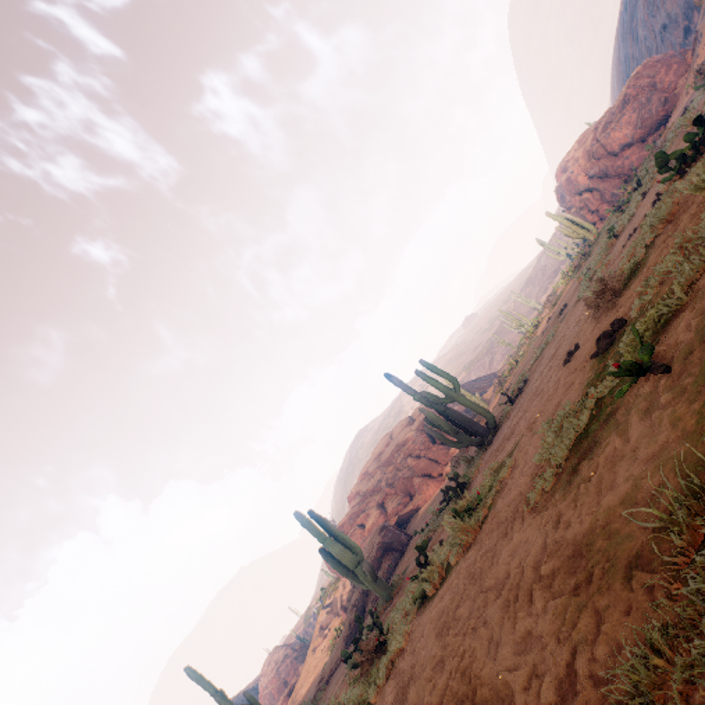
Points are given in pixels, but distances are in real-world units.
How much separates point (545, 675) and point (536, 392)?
319 inches

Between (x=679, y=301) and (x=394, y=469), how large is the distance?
23363 mm

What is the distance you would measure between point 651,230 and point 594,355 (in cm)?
294

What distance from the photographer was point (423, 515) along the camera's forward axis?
66.1 ft

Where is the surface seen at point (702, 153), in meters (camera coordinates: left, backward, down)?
(-5.84, -7.17, -3.30)

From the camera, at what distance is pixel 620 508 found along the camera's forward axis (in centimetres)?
243

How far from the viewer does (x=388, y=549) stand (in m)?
18.6

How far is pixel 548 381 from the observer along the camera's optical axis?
8.68 meters

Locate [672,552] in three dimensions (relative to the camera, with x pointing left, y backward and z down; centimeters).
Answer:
(-131, -175, 82)

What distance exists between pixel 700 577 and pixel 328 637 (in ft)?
87.2

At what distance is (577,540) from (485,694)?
43.3 inches

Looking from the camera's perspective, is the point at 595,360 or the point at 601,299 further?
the point at 601,299

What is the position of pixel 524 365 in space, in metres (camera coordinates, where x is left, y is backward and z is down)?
(-7.06, -17.79, 0.52)

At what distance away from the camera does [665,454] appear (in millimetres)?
2337

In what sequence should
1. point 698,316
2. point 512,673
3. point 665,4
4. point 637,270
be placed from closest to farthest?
point 512,673 → point 698,316 → point 637,270 → point 665,4

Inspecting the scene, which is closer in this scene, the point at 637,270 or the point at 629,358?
the point at 629,358

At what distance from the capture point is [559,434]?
4.67 m

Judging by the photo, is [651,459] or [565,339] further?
[565,339]

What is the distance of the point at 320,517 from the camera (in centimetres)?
1309

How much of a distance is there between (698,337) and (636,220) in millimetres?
10208

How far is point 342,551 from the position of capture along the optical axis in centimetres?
1236

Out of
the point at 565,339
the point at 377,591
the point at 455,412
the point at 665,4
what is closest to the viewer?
the point at 565,339

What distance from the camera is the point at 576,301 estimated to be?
44.8 ft
